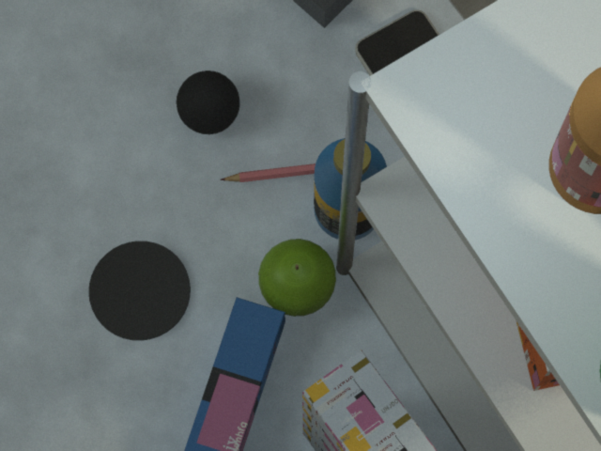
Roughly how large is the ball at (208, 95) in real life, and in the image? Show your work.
Actual size ≈ 5.5 cm
Edges: (208, 70), (208, 133)
Size in the image = 133 - 70 = 63 px
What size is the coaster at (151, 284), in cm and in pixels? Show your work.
Actual size ≈ 8.8 cm
Edges: (94, 313), (184, 268)
Size in the image = √((184 - 94)² + (313 - 268)²) = 101 px
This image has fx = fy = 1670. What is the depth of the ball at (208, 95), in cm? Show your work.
Distance from the camera = focal length · actual size / size in the image = 1670 · 5.5 / 63 = 145.8 cm
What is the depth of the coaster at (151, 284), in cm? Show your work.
Distance from the camera = focal length · actual size / size in the image = 1670 · 8.8 / 101 = 145.5 cm
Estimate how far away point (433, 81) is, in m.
1.03
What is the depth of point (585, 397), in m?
0.98
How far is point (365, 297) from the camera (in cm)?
145.7
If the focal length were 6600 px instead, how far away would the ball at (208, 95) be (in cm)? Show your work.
Distance from the camera = focal length · actual size / size in the image = 6600 · 5.5 / 63 = 576.2 cm
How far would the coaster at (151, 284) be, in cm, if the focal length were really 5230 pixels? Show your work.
Distance from the camera = focal length · actual size / size in the image = 5230 · 8.8 / 101 = 455.7 cm
